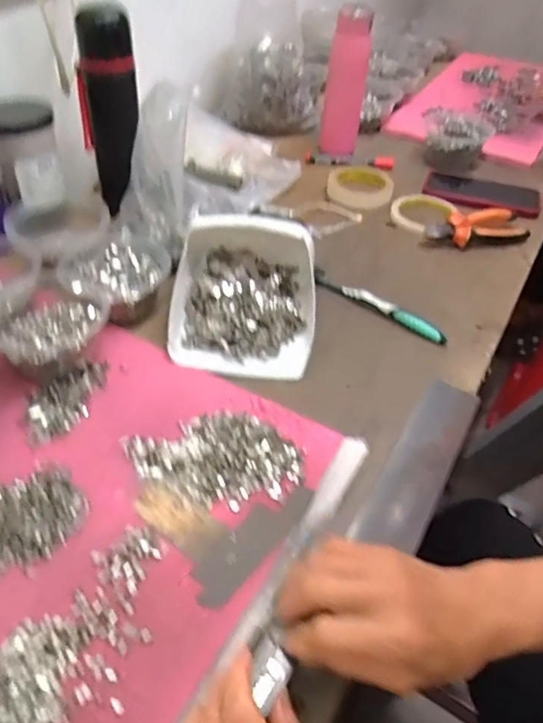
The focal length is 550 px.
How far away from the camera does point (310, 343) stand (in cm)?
58.4

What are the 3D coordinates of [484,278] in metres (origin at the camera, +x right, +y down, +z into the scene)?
(0.268, -0.106, 0.711)

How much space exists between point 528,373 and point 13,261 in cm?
121.5

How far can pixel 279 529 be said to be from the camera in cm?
43.5

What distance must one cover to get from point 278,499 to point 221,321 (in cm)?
20.0

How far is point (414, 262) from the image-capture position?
0.717m

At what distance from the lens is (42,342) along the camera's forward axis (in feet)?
1.606

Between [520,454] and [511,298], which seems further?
[520,454]

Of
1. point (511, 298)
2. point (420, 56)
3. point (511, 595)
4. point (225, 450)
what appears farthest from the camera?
point (420, 56)

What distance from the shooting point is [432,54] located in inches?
50.50

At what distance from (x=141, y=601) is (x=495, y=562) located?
0.238m

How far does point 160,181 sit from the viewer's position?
64.9 centimetres

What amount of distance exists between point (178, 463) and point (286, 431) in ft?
0.326

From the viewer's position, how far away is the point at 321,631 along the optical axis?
0.322m

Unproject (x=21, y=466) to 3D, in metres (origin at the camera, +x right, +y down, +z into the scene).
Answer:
(-0.207, 0.087, 0.449)

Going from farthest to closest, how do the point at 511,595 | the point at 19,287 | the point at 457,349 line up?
the point at 457,349 > the point at 19,287 > the point at 511,595

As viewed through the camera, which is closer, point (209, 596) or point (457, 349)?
point (209, 596)

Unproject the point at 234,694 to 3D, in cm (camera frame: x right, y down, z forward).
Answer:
(-2.0, 17.7, 30.0)

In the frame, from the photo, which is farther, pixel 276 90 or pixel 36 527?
pixel 276 90

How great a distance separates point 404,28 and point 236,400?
1170mm

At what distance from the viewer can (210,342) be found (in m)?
0.569

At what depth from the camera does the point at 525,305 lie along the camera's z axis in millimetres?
1357

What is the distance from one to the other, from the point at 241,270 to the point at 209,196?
179mm
